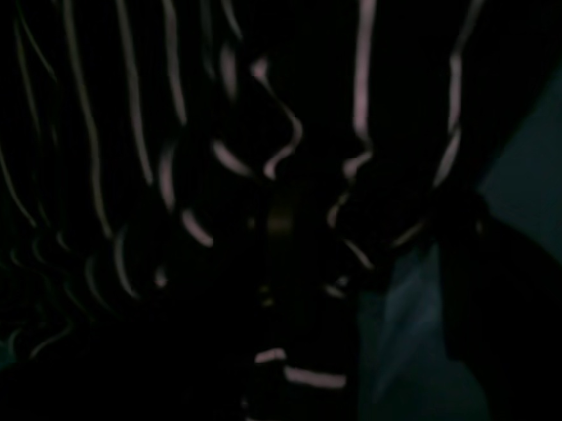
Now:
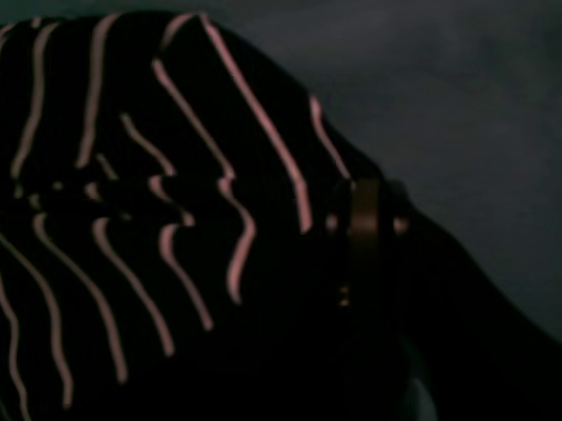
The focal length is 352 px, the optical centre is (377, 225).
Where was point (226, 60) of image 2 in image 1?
out of view
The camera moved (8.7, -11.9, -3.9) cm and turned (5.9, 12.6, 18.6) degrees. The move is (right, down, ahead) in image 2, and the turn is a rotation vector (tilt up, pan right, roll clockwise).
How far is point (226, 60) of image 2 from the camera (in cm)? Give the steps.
Match in image 1: out of view, so can't triangulate
Depth ≈ 13.7 cm
